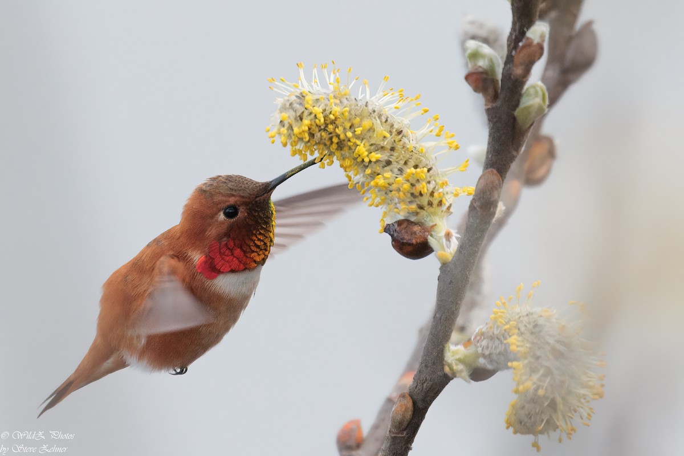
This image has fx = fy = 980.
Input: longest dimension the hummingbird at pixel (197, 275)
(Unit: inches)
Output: 3.0 inches.
